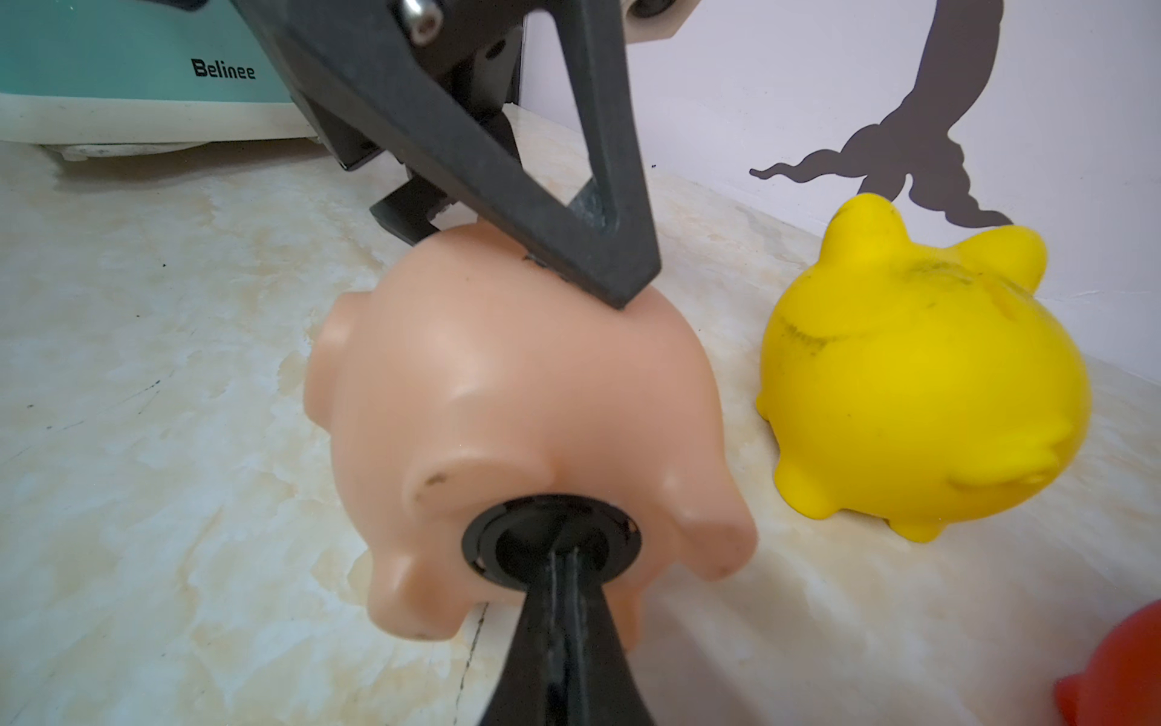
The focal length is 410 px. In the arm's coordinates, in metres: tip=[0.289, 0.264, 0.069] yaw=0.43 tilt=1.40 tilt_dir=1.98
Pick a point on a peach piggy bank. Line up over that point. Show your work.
Peach piggy bank: pixel (502, 408)
Spot straight below the gripper: (568, 581)
Offset right in the image ~ -0.020 m
Offset up in the image ~ 0.010 m
Image right, in the arm's axes = (cos(yaw), sin(yaw)) = (cos(0.43), sin(0.43)) = (0.909, 0.417)
Image up, in the arm's axes = (-sin(yaw), cos(yaw)) = (-0.417, 0.909)
Move = offset right * image right + offset up * image up = -0.020 * (0.909, 0.417) + 0.010 * (-0.417, 0.909) = (-0.022, 0.001) m
New position = tip + move = (0.289, 0.264) + (-0.022, 0.001) = (0.267, 0.265) m
Distance to move = sqrt((-0.022)**2 + 0.001**2) = 0.022 m
Lined up already (within 0.02 m)? 0.022 >= 0.02, so no
